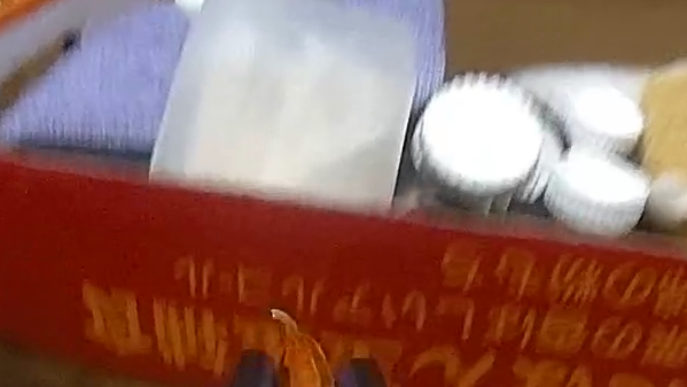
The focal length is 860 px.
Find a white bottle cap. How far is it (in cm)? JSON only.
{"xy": [598, 193], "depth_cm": 23.1}
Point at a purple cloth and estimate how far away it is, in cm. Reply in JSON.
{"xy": [100, 95], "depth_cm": 26.6}
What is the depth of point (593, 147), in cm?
26.3
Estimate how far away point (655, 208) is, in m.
0.231
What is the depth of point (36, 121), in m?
0.262
